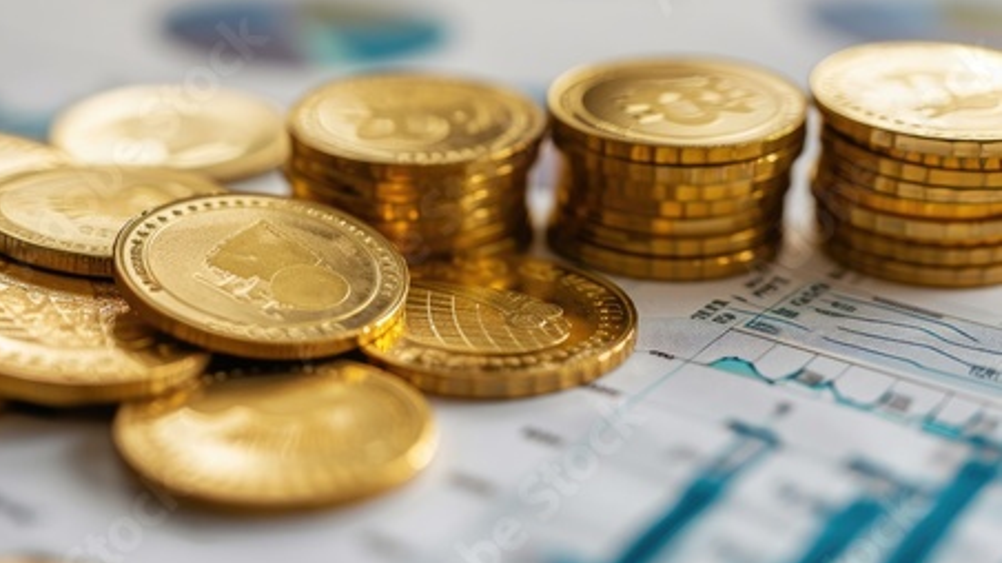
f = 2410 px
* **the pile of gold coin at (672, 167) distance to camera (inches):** 8.9
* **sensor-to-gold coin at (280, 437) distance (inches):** 7.8
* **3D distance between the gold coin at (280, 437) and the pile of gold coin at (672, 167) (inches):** 2.0
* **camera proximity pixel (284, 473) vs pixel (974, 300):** pixel (284, 473)
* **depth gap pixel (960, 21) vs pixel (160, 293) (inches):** 4.0
